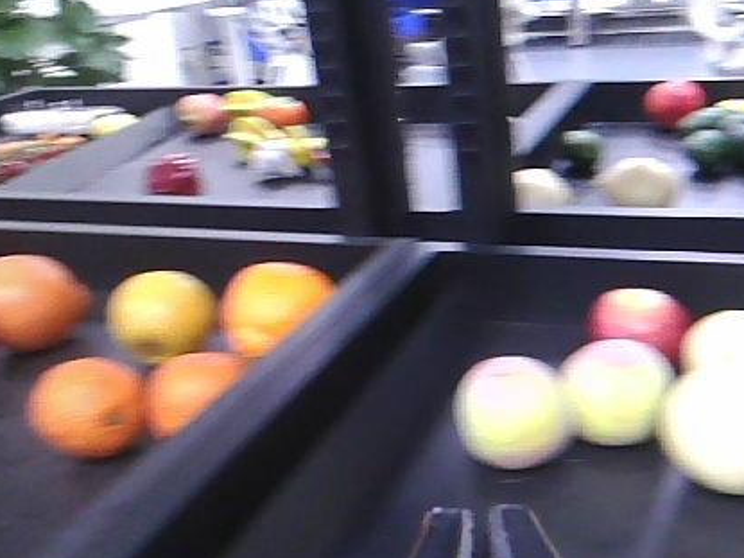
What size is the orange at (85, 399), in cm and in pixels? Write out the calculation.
Real size ≈ 7.3 cm
Edge pixels: (85, 357), (85, 456)
Size in pixels = 456 - 357 = 99 px
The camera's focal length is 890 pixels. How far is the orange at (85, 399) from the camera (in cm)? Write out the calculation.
Distance from the camera = focal length · real size / size in pixels = 890 · 7.3 / 99 = 65.6 cm
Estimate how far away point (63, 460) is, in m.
0.671
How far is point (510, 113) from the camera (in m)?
0.840
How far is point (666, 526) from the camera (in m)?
0.557
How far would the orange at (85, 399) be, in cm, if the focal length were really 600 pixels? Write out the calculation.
Distance from the camera = focal length · real size / size in pixels = 600 · 7.3 / 99 = 44.2 cm
